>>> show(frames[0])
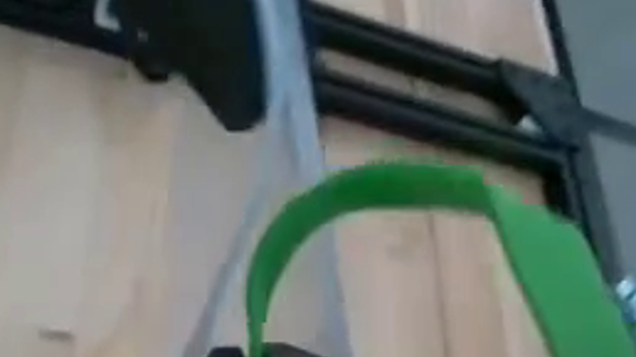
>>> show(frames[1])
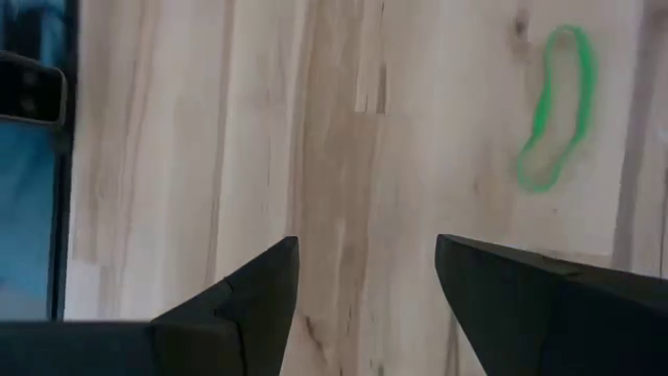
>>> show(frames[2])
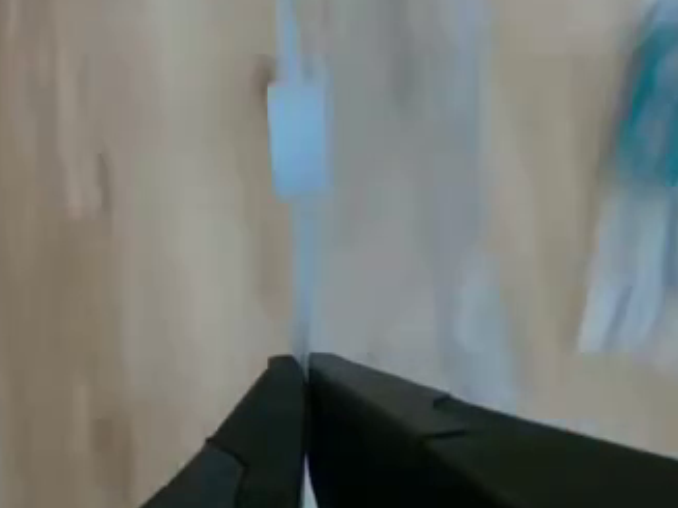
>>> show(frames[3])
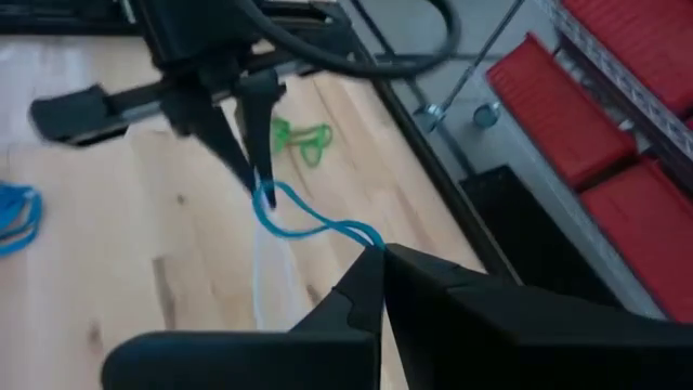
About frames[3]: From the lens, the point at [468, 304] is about 5.5 cm away.
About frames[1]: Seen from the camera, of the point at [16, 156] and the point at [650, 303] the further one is the point at [16, 156].
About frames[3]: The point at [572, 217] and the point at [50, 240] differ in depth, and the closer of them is the point at [50, 240].
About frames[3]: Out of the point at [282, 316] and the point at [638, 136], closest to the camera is the point at [282, 316].
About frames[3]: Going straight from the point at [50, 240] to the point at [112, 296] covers 7.8 cm.
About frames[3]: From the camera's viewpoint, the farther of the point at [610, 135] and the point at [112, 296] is the point at [610, 135].
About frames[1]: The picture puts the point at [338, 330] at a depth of 20.2 cm.
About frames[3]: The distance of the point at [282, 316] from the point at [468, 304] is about 31.2 cm.
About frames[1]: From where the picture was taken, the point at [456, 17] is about 17.9 cm away.
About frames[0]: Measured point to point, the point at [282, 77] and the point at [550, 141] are 50.9 cm apart.
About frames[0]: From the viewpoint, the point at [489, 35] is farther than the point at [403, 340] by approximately 18.7 cm.
